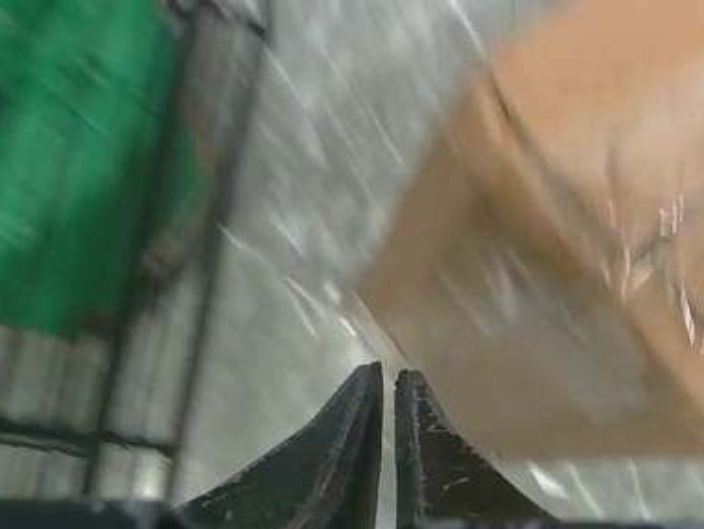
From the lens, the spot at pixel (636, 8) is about 15.2 cm away.
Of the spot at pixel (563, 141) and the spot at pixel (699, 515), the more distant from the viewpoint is the spot at pixel (699, 515).
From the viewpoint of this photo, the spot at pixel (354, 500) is 8.6 cm away.
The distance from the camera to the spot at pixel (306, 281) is 35.6 cm.
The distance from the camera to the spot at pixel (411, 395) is 12.2 cm.
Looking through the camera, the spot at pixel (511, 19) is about 40.7 cm away.
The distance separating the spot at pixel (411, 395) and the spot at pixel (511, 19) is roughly 33.7 cm.
